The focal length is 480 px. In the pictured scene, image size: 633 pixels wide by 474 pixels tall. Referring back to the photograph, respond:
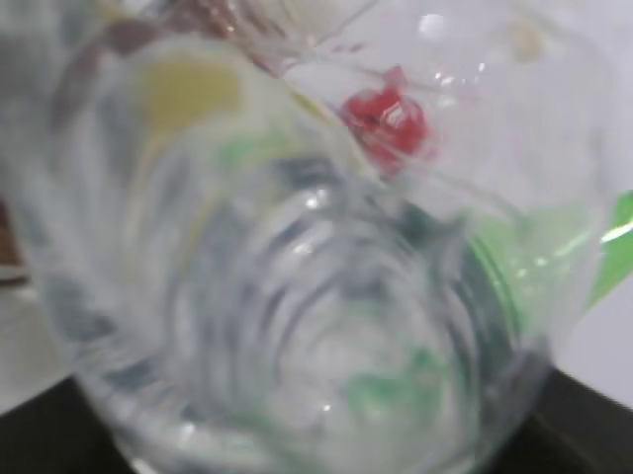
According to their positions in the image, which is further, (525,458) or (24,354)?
(24,354)

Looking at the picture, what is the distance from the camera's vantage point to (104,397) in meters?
0.073

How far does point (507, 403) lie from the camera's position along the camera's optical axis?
71 mm

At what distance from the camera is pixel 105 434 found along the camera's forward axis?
63mm

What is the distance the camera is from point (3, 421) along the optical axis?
0.221 feet

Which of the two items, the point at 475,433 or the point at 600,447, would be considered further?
the point at 475,433

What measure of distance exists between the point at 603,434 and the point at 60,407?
0.073 meters

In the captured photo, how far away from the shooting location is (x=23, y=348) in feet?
0.520

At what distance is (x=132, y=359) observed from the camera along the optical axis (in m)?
0.084

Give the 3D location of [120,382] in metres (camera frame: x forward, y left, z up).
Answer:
(0.077, 0.031, -0.026)

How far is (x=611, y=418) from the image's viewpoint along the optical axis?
0.066 metres

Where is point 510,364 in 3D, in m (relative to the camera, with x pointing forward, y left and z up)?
(0.083, -0.033, -0.025)

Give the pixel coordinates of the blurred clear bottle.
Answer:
[297,257]

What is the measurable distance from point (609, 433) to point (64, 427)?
7.0 centimetres

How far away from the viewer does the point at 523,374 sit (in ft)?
0.261
